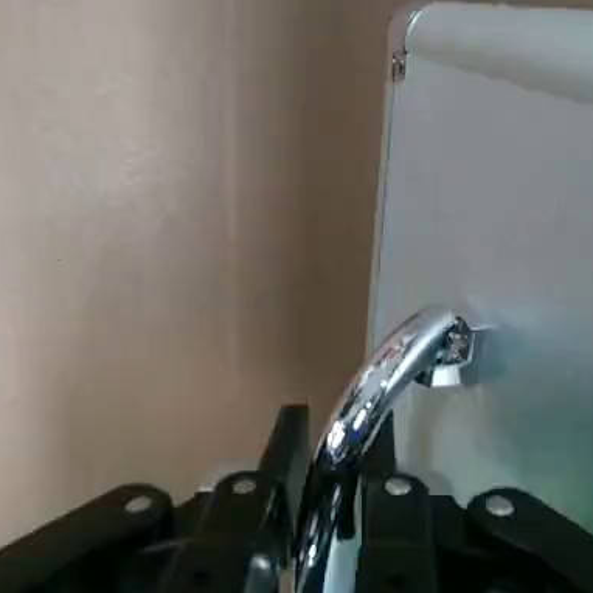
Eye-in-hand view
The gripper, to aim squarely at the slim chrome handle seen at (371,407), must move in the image up.
